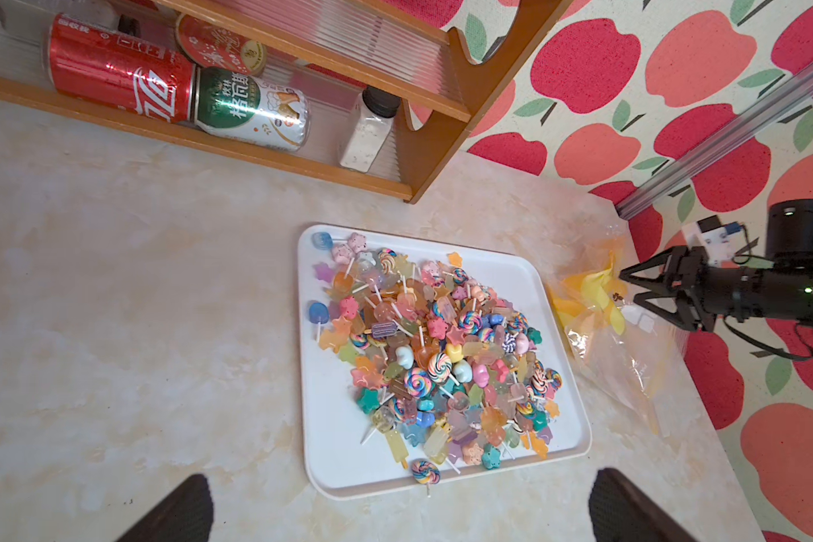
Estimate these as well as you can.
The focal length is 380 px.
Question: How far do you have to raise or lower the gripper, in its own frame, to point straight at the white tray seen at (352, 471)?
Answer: 22.2 centimeters down

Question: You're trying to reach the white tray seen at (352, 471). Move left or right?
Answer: Left

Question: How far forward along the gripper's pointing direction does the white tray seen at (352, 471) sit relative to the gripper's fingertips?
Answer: Around 17.5 centimeters

